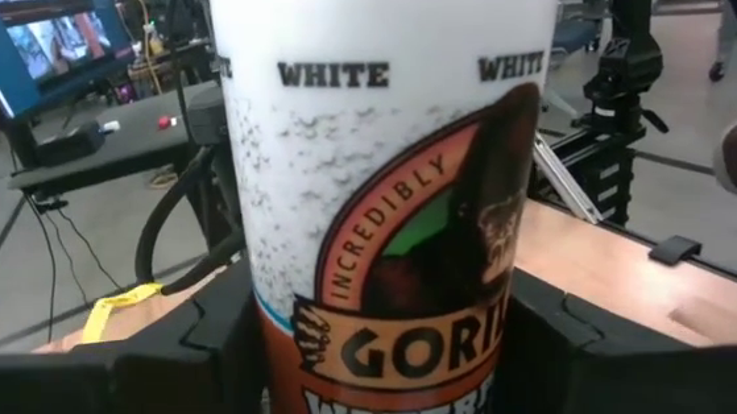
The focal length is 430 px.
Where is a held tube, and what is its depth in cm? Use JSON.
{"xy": [388, 165], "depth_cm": 5.3}
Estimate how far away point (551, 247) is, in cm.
55.2
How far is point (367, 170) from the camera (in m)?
0.054
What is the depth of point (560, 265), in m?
0.519
